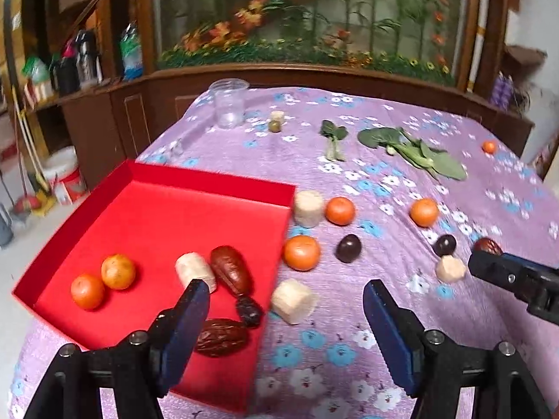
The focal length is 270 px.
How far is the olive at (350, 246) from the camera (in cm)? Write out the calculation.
True span ≈ 2.8 cm
Endpoints: (338, 259), (359, 238)
Apparent span = √((359 - 338)² + (259 - 238)²) = 30 px
Distance = focal length × true span / apparent span = 270 × 2.8 / 30 = 25.2 cm
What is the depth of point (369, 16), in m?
1.093
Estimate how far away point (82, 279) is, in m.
0.175
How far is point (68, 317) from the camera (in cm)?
16.9
